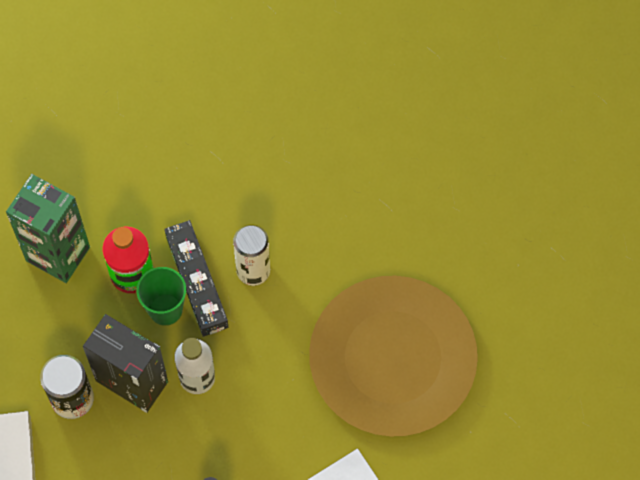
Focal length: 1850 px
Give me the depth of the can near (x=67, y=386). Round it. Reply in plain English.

2.7 m from the camera.

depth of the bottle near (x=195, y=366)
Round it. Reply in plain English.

Roughly 2.7 m from the viewpoint.

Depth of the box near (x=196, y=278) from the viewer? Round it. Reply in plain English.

It's about 2.9 m away.

